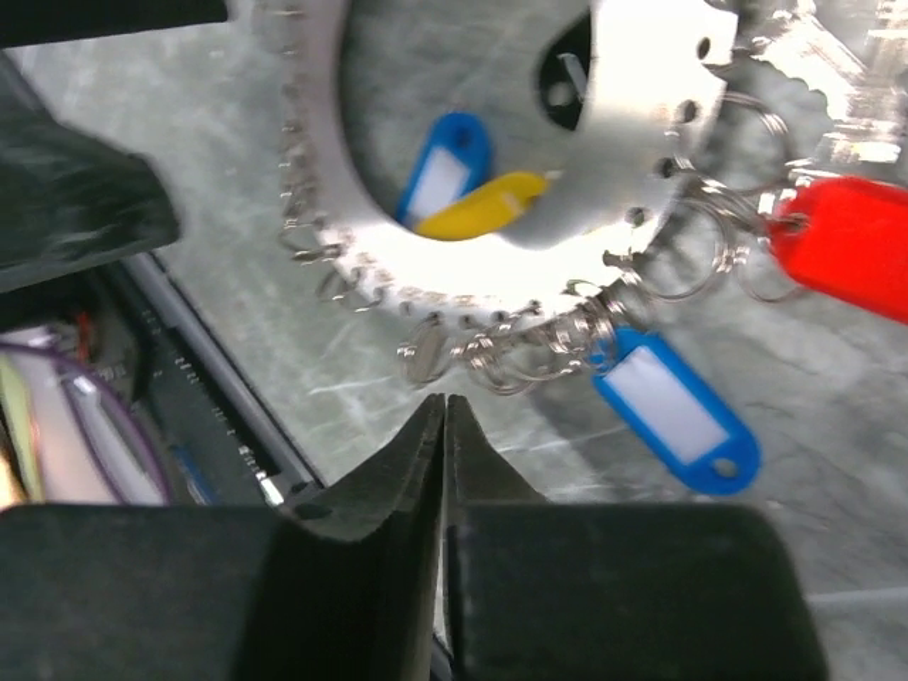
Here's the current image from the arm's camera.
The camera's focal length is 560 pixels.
If the right half of the photo were blacked out, could you still see the red key seen at 846,254?
No.
Suppose the image were accidentally flipped horizontally. Would the red key seen at 846,254 then show up to the left or right of the blue key seen at 707,447?
Left.
With scissors working down from the picture's top, which of the red key seen at 846,254 or the blue key seen at 707,447 do they reach first?
The red key.
